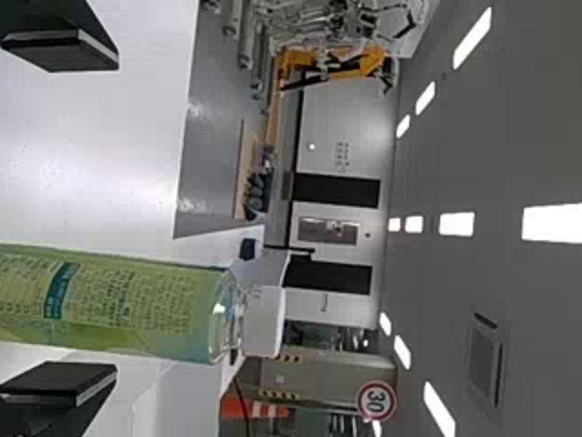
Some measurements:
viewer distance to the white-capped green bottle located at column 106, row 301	0.7 feet
